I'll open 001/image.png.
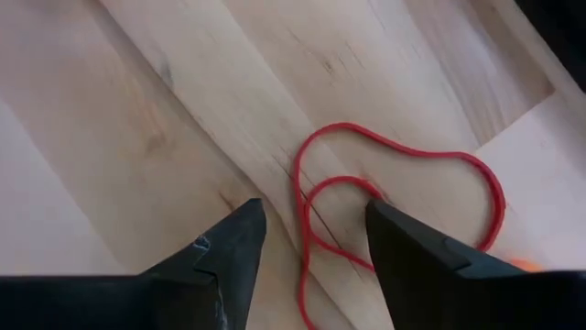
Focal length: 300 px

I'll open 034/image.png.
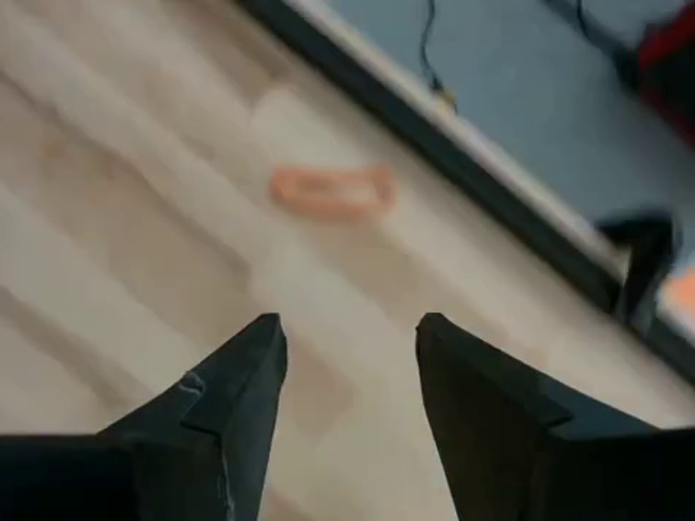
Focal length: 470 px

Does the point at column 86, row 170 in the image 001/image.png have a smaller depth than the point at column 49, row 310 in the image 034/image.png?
Yes
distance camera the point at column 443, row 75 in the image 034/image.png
129.7 centimeters
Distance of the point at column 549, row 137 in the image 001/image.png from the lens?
11.6 centimeters
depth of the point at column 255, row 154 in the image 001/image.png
11.1 centimeters
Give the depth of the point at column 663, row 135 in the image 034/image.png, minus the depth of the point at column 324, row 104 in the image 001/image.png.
127.0 centimeters
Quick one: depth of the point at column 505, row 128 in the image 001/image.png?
11.5 centimeters
